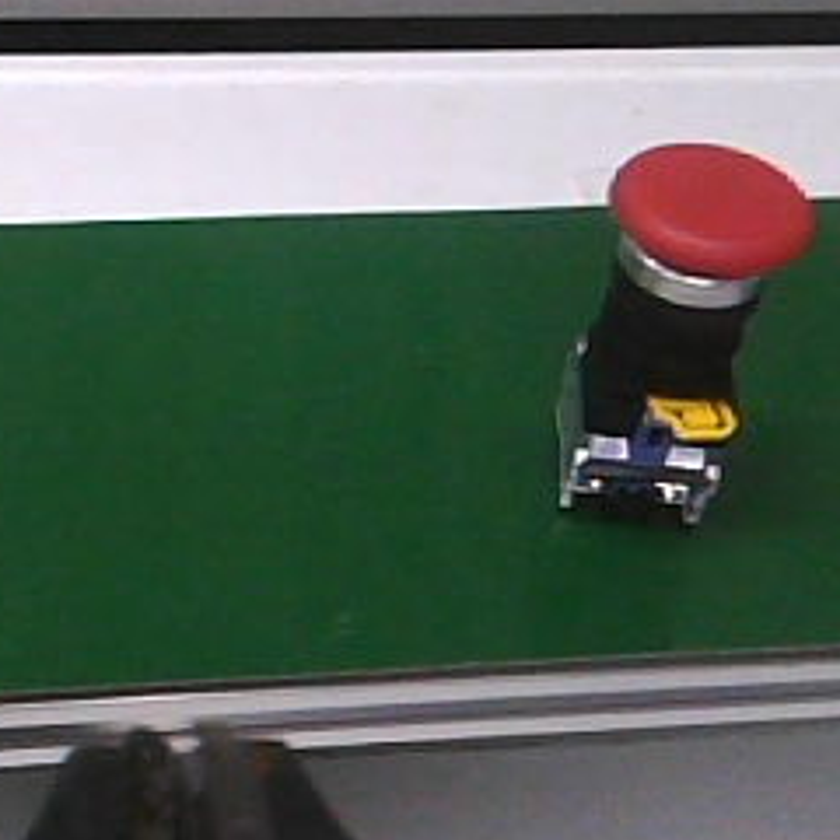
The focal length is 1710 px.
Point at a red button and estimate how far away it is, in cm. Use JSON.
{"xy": [712, 208], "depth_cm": 33.9}
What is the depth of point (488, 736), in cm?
35.0
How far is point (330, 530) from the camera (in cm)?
36.0
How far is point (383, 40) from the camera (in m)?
0.633
